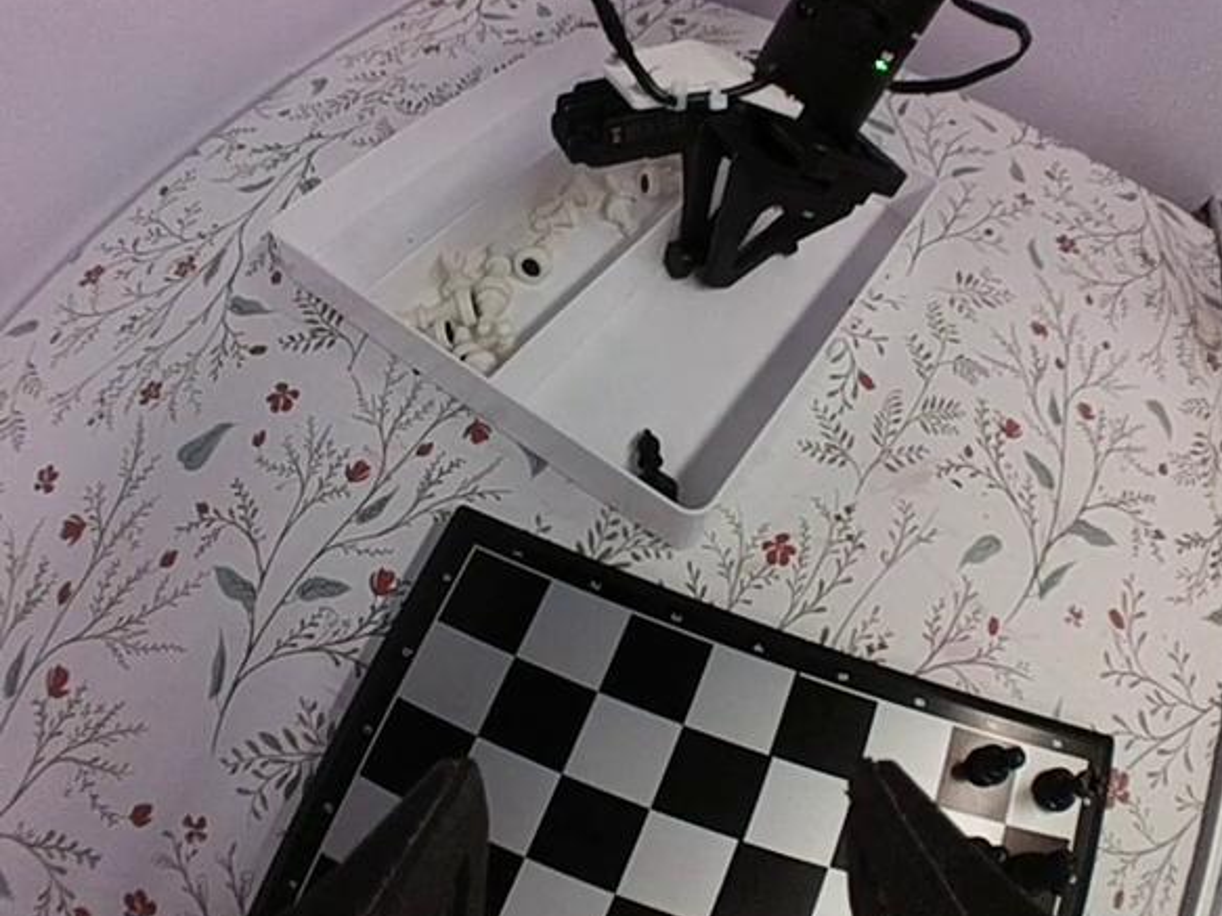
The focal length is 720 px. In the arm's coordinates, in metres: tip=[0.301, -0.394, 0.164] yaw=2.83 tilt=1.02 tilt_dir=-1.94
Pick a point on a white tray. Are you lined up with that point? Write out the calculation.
White tray: at (631, 349)
Going straight down, the gripper lands at: (628, 824)
Error right in the picture ≈ -0.001 m
Error up in the picture ≈ 0.207 m
Picture right, in the arm's axes = (cos(yaw), sin(yaw)) = (cos(2.83), sin(2.83)) = (-0.952, 0.307)
Picture up, in the arm's axes = (-sin(yaw), cos(yaw)) = (-0.307, -0.952)
Move = error right × picture right + error up × picture up = -0.001 × (-0.952, 0.307) + 0.207 × (-0.307, -0.952) = (-0.063, -0.197) m
New position = tip + move = (0.301, -0.394) + (-0.063, -0.197) = (0.238, -0.591) m
Length of the move = √((-0.063)² + (-0.197)²) = 0.207 m
Lined up (within 0.02 m)? 0.207 ≥ 0.02, so no
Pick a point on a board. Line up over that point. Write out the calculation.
Board: at (663, 743)
Going straight down, the gripper lands at: (628, 824)
Error right in the picture ≈ 0.012 m
Error up in the picture ≈ 0.028 m
Picture right, in the arm's axes = (cos(yaw), sin(yaw)) = (cos(2.83), sin(2.83)) = (-0.952, 0.307)
Picture up, in the arm's axes = (-sin(yaw), cos(yaw)) = (-0.307, -0.952)
Move = error right × picture right + error up × picture up = 0.012 × (-0.952, 0.307) + 0.028 × (-0.307, -0.952) = (-0.020, -0.023) m
New position = tip + move = (0.301, -0.394) + (-0.020, -0.023) = (0.281, -0.417) m
Length of the move = √((-0.020)² + (-0.023)²) = 0.030 m
Lined up before the move (within 0.02 m)? 0.030 ≥ 0.02, so no
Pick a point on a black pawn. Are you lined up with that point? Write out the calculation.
Black pawn: at (990, 764)
Going straight down, the gripper lands at: (628, 824)
Error right in the picture ≈ 0.131 m
Error up in the picture ≈ 0.013 m
Picture right, in the arm's axes = (cos(yaw), sin(yaw)) = (cos(2.83), sin(2.83)) = (-0.952, 0.307)
Picture up, in the arm's axes = (-sin(yaw), cos(yaw)) = (-0.307, -0.952)
Move = error right × picture right + error up × picture up = 0.131 × (-0.952, 0.307) + 0.013 × (-0.307, -0.952) = (-0.129, 0.028) m
New position = tip + move = (0.301, -0.394) + (-0.129, 0.028) = (0.172, -0.366) m
Length of the move = √((-0.129)² + 0.028²) = 0.132 m
Lined up (within 0.02 m)? 0.132 ≥ 0.02, so no
